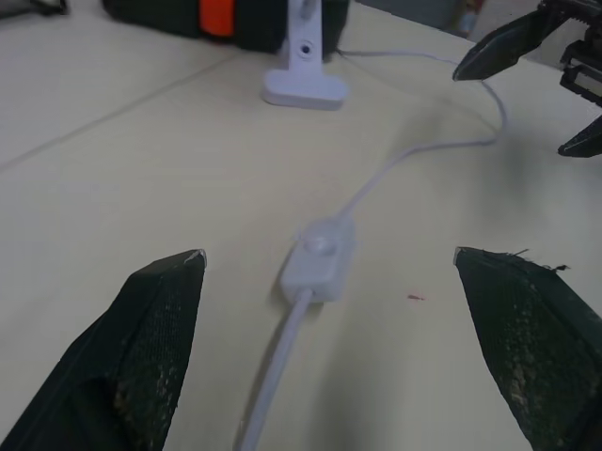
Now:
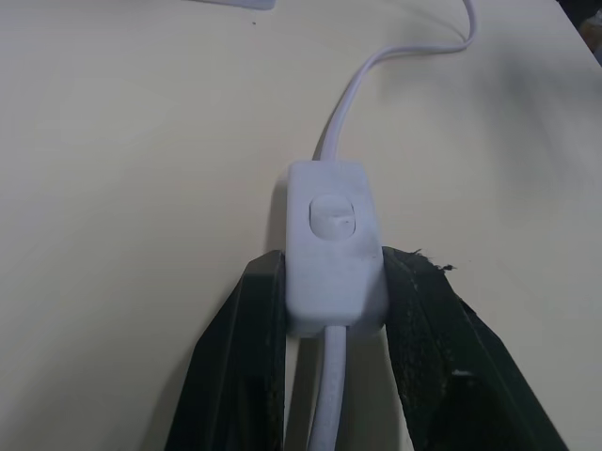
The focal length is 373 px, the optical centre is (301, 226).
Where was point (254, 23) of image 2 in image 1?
[323, 125]
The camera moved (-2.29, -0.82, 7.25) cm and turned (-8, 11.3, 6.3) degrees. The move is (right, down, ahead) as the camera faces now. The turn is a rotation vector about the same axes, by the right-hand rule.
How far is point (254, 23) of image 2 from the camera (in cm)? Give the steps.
Same point in image 1: (323, 125)
Lens distortion: small
Corrected for the turn = (323, 125) rotated by (8, -11.3, -6.3) degrees = (233, 67)
Disparity in y = 67 - 23 = 44 px
Pixels from centre = 67 - 226 = -159 px
Depth = (focal length · move down - pixels from centre · move ahead) / disparity = (373 · (-0.82) - (-159) · 7.25) / 44 = (-305.86 - (-1152.75)) / 44 = 846.89 / 44 = 19.2 cm
